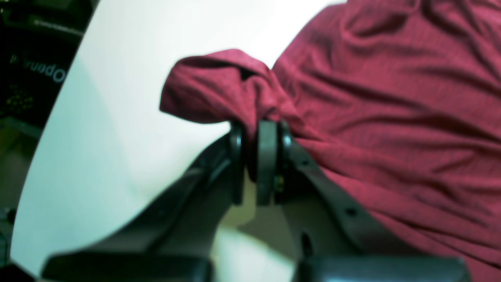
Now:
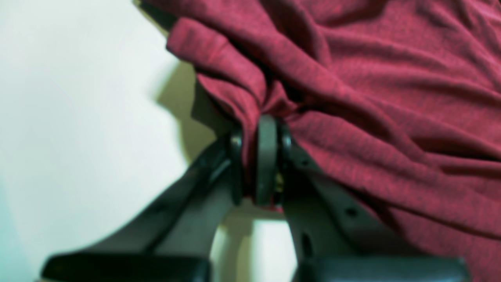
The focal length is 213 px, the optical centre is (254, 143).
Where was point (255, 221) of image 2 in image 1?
hidden
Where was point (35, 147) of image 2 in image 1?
[142, 125]
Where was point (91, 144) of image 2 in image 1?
[170, 123]
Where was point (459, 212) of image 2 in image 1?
[418, 172]
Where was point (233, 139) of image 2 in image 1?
on the gripper
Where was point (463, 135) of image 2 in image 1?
[428, 115]
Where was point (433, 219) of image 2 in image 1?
[395, 176]
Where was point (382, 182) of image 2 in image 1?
[354, 148]
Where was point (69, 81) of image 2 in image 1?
[158, 88]
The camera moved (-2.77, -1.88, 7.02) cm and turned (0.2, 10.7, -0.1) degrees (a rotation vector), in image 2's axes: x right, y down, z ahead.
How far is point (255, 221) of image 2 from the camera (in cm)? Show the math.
Same point in image 1: hidden, so can't triangulate
Depth by eye ~ 12.4 cm
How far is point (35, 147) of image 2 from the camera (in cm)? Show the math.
Same point in image 1: (142, 125)
Lens distortion: too large to triangulate
Depth by eye ~ 11.2 cm
